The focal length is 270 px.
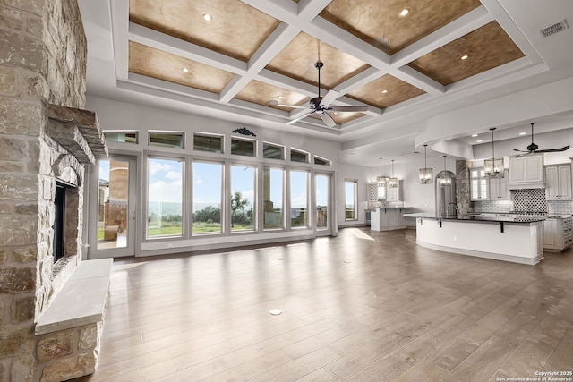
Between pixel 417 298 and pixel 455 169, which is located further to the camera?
pixel 455 169

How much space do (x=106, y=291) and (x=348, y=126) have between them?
7.18 metres

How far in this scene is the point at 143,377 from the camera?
1942mm

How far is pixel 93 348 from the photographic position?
2027mm

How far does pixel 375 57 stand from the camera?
13.9 ft

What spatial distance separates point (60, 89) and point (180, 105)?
3.84 m

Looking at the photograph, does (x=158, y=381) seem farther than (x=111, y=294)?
No

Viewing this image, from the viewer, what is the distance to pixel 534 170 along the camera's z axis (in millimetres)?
7926

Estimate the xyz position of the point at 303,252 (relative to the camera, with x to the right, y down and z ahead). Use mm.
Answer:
(403, 1504, 6516)

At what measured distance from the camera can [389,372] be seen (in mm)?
1996

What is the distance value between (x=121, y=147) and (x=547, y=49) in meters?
7.72

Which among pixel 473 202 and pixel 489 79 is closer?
pixel 489 79

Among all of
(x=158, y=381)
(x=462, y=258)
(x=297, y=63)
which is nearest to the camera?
(x=158, y=381)

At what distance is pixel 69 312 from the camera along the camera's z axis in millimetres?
2018

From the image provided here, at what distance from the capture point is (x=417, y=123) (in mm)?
7223

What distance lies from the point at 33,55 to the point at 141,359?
7.86 feet

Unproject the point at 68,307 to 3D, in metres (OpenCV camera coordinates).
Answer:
(-1.72, 0.92, 2.11)

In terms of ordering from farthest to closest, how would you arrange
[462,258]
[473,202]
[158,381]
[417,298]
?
[473,202], [462,258], [417,298], [158,381]

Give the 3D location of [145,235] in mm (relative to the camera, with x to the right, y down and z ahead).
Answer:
(-3209, 1019, 6090)

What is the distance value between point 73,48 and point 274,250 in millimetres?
5297

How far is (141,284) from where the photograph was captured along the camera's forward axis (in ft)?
13.4

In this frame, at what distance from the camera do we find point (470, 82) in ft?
16.9

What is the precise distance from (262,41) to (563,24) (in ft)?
12.9
